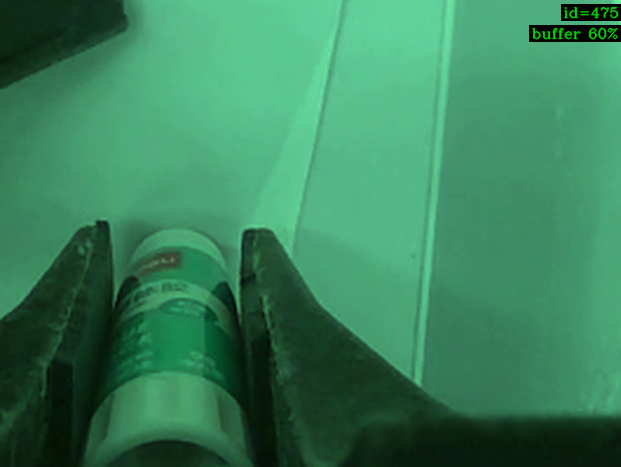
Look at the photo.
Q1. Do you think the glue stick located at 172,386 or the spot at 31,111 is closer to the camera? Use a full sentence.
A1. In the comparison between the glue stick located at 172,386 and the spot at 31,111, the closer to the camera is the glue stick located at 172,386.

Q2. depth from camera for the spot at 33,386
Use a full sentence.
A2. Relative to the camera, the spot at 33,386 sits at a depth of 0.087 m.

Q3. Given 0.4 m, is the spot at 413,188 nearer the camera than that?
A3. yep

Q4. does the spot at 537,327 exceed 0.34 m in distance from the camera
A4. nope

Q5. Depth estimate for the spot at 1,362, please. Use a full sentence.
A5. The depth of the spot at 1,362 is 0.093 m.

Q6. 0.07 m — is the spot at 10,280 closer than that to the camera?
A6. nope

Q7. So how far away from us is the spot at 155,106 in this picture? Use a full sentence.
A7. The depth of the spot at 155,106 is 0.160 m.

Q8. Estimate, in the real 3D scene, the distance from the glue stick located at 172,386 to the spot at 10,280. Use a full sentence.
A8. distance from the glue stick located at 172,386 to the spot at 10,280 is roughly 0.075 m

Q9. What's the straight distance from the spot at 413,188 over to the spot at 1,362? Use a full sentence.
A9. The segment joining the spot at 413,188 and the spot at 1,362 has a length of 0.091 m.

